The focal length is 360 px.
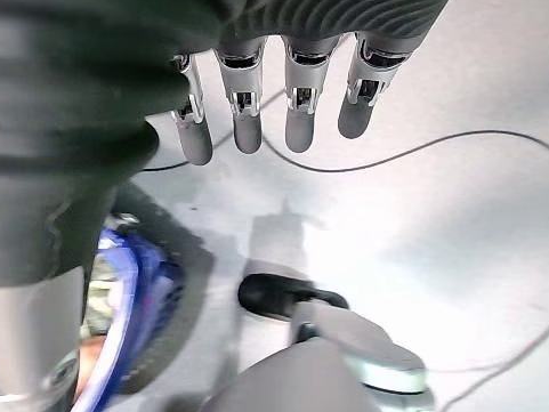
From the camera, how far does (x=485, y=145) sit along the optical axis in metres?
0.61

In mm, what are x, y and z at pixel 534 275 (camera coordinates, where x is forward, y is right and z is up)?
(570, 407, -110)

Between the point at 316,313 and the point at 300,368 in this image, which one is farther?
the point at 316,313

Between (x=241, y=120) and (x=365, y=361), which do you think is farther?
(x=365, y=361)

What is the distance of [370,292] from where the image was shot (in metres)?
0.58

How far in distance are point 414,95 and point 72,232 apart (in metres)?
0.66

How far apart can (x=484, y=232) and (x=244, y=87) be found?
0.57m

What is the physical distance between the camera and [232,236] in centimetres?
60.3

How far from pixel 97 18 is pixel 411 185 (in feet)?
2.01

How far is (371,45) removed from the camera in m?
0.11

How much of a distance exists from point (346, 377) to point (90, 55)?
0.23m

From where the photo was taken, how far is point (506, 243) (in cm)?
58.0

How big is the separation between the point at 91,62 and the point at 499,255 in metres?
0.66

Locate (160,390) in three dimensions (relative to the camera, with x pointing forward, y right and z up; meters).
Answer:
(0.572, -0.188, -0.305)

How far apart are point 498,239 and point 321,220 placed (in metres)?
0.28

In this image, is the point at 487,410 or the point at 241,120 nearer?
the point at 241,120

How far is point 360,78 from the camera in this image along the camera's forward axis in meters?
0.14

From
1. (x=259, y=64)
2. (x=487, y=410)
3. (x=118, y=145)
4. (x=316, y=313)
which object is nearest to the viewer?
(x=118, y=145)

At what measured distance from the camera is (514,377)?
0.55 metres

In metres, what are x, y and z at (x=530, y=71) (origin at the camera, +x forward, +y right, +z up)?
(0.620, 0.420, 0.220)

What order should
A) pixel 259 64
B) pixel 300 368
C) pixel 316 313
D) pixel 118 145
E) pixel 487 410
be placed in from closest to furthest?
pixel 118 145, pixel 259 64, pixel 300 368, pixel 316 313, pixel 487 410

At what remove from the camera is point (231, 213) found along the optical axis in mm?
609

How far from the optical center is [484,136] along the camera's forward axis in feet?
2.00
